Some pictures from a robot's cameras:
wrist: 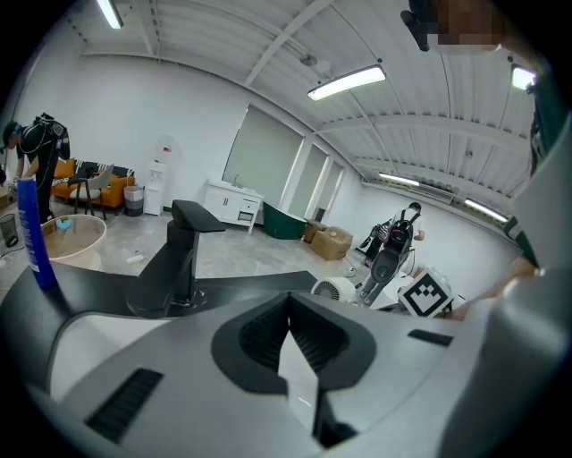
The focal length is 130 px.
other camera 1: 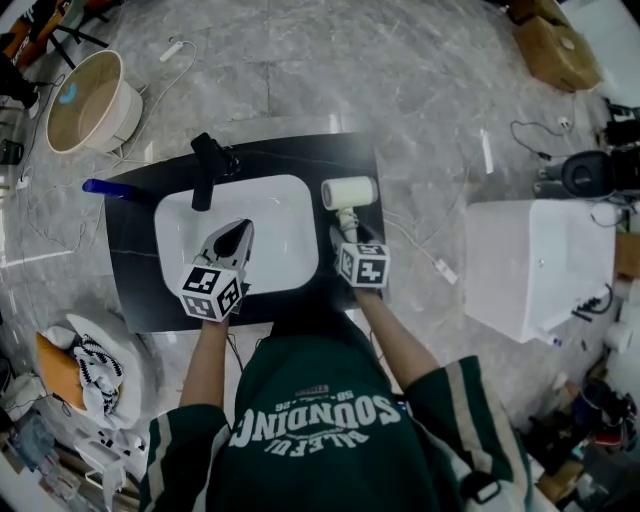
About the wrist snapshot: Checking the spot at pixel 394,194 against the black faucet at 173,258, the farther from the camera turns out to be the spot at pixel 394,194.
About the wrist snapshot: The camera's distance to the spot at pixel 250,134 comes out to 7.6 feet.
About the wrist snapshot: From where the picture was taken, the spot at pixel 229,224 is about 8.4 feet away.
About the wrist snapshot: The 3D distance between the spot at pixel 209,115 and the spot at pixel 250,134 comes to 2.8 feet.
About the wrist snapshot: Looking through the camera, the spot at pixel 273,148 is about 8.8 feet away.
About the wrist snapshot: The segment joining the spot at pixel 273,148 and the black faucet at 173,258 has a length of 10.2 feet.
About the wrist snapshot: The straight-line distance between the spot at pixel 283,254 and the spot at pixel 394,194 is 13.9 feet.
